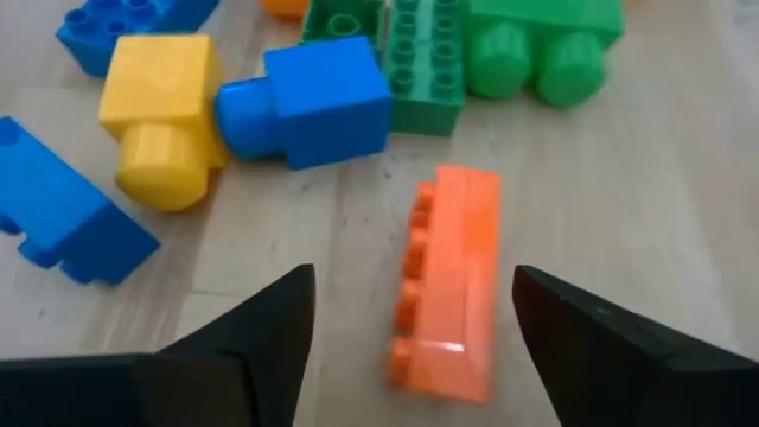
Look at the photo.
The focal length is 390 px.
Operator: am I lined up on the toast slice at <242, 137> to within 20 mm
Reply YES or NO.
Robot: I don't see a toast slice.
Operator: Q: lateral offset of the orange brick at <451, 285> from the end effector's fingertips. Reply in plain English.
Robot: 9 mm to the right or so.
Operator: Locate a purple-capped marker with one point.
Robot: I don't see the purple-capped marker anywhere in the frame.
